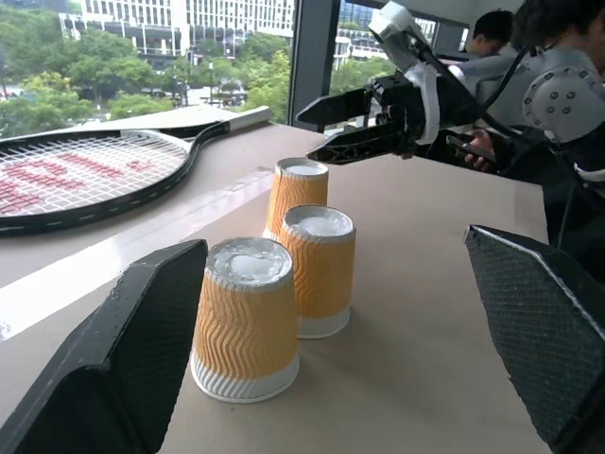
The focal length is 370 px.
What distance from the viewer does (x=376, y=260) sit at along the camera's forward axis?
1.253 feet

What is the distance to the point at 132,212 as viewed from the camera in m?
0.416

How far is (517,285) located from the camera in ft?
0.249

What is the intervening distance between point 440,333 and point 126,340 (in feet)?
0.930

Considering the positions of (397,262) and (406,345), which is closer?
(406,345)

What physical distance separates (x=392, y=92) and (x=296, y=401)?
23.7 centimetres

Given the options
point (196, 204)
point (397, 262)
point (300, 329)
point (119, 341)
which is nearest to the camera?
point (119, 341)

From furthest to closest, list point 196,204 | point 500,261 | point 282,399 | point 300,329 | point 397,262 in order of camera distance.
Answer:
point 196,204 → point 397,262 → point 300,329 → point 282,399 → point 500,261

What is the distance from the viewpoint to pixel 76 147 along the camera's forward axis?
54.2cm

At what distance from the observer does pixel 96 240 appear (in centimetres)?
36.1

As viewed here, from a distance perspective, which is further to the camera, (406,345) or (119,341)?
(406,345)

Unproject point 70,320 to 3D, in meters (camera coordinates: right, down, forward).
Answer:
(-0.169, 0.066, 0.267)

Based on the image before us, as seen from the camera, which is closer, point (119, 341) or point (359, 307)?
point (119, 341)

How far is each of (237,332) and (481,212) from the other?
0.418 meters

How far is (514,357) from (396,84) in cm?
26.4

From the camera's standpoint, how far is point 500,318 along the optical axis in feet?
0.261

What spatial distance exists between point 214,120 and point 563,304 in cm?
75.2

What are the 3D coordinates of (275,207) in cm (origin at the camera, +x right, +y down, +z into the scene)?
(-2.7, -2.1, 36.6)

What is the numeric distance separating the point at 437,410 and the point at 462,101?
0.229 m

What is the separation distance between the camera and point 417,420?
0.228m

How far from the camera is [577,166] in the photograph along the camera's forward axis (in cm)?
32.8

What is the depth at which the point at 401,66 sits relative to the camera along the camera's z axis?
0.300 m

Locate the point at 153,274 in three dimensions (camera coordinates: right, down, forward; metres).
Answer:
(-0.029, 0.009, 0.071)
